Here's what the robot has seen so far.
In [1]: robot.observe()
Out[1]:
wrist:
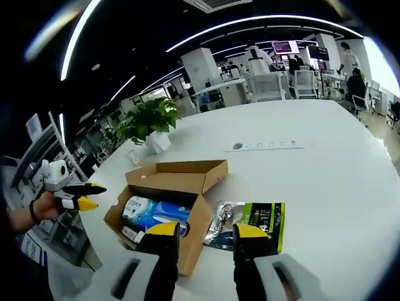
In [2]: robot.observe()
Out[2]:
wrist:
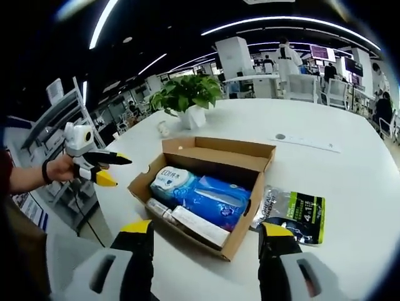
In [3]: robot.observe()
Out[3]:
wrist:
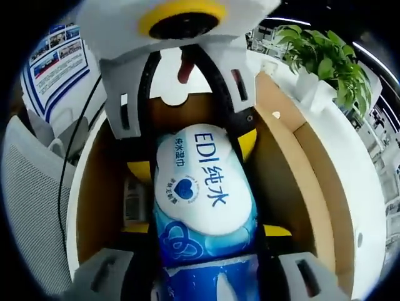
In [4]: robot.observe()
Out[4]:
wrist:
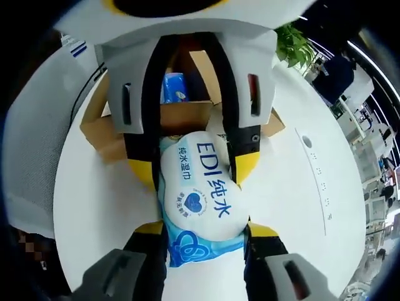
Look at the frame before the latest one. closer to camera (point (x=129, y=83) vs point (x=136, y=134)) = Point (x=129, y=83)
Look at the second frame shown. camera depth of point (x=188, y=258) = 207 millimetres
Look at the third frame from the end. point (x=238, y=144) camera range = 396 millimetres
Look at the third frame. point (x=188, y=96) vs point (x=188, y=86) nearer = Point (x=188, y=96)
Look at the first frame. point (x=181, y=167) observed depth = 446 millimetres
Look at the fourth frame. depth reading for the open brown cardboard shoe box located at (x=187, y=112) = 133 millimetres
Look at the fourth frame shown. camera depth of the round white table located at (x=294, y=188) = 209 millimetres
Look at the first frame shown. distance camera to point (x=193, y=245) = 206 millimetres
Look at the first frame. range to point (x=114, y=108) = 4965 millimetres
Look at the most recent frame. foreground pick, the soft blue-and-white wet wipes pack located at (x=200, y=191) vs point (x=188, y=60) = The soft blue-and-white wet wipes pack located at (x=200, y=191)
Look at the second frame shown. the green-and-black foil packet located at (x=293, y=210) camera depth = 219 millimetres
